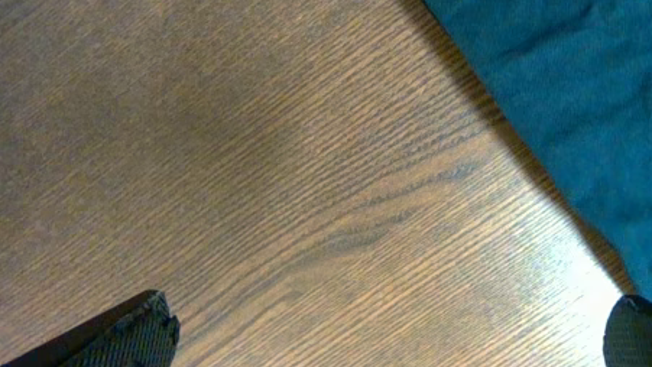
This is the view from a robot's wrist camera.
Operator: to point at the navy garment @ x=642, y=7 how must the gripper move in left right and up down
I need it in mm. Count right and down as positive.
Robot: (100, -44)
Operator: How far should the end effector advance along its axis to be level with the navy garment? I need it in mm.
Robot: 119
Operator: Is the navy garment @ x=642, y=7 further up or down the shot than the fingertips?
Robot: up
